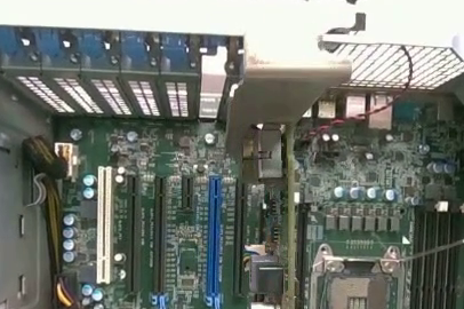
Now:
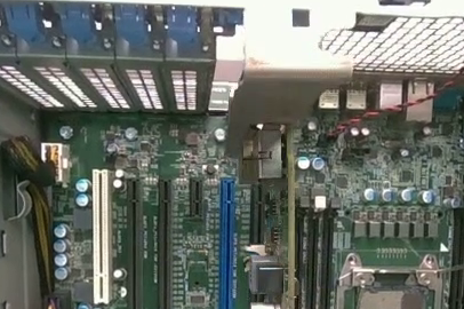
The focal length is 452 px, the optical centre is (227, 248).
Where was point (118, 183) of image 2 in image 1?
[120, 179]
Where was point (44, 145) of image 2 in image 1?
[57, 145]
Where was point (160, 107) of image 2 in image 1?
[157, 113]
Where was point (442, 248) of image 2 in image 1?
[404, 241]
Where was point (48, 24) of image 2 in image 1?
[67, 44]
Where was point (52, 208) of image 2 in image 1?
[61, 200]
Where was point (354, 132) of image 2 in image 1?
[326, 137]
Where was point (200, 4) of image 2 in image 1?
[187, 31]
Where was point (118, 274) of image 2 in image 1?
[118, 257]
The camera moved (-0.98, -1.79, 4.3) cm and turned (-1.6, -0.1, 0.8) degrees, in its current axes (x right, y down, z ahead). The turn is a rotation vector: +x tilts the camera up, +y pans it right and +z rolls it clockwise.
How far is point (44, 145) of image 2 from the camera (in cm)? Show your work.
In image 1: (57, 145)
Lens distortion: small
Without the rotation = (57, 145) rotated by (1.6, 0.1, -0.8) degrees = (55, 134)
Disparity in x = 55 − 44 = 11 px
Pixels from centre = 55 − 227 = -172 px
Depth = (focal length × move right − pixels from centre × move ahead) ÷ disparity = (452 × (-0.98) − (-172) × 4.3) ÷ 11 = (-442.96 − (-739.6)) ÷ 11 = 296.64 ÷ 11 = 27.0 cm
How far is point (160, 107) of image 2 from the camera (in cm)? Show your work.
In image 1: (157, 113)
Lens distortion: small
Without the rotation = (157, 113) rotated by (1.6, 0.1, -0.8) degrees = (155, 100)
Disparity in y = 100 − 107 = -7 px, too small to triangulate
Depth ≈ 27.9 cm
